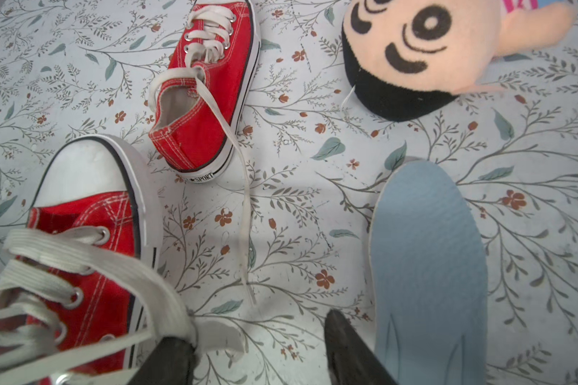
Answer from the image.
Prompt: From the camera's view, which way should the shoe @ 58,328 be slid if it is meant to get closer to the white shoelace @ 216,15 sideways: right or left?
[a] left
[b] right
Response: [b]

Prompt: Facing the camera, which way do I nudge the shoe @ 58,328 so it gets nearer the white shoelace @ 216,15, my right or left?
[a] left
[b] right
Response: [a]

Prompt: Considering only the shoe @ 58,328 and the white shoelace @ 216,15, is the white shoelace @ 216,15 in the background or the foreground?
[a] the foreground
[b] the background
Response: [b]

Prompt: Working up from the photo's lower edge, would the shoe @ 58,328 be met later than the white shoelace @ 216,15?
[a] yes
[b] no
Response: [b]

